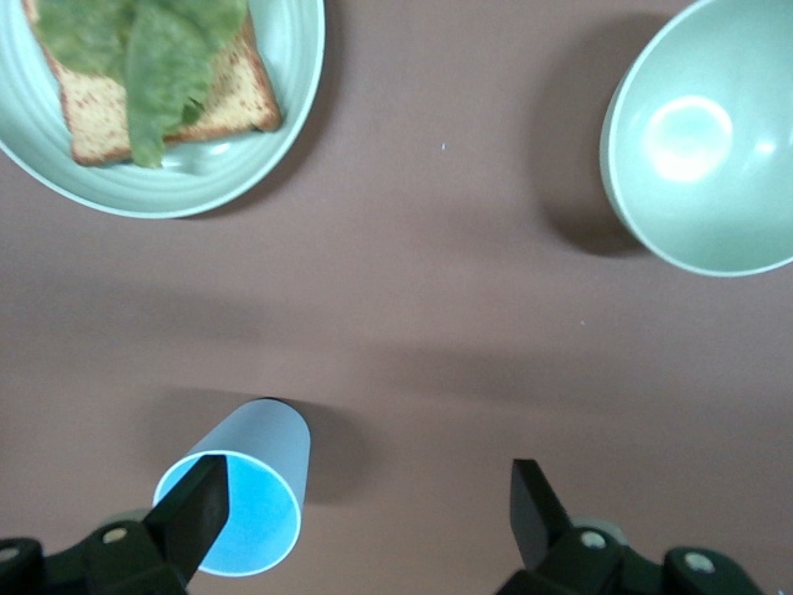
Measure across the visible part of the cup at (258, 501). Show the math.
Actual span ≈ 7.6 cm
Edge pixels: (204, 438), (294, 544)
Span in pixels = √((294 - 204)² + (544 - 438)²) = 139 px
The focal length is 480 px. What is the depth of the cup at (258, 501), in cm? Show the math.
Depth = focal length · actual span / span in pixels = 480 · 7.6 / 139 = 26.2 cm
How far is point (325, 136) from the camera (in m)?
0.280
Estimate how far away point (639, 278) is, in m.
0.302
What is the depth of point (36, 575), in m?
0.098
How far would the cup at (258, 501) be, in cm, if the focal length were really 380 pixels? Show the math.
Depth = focal length · actual span / span in pixels = 380 · 7.6 / 139 = 20.8 cm
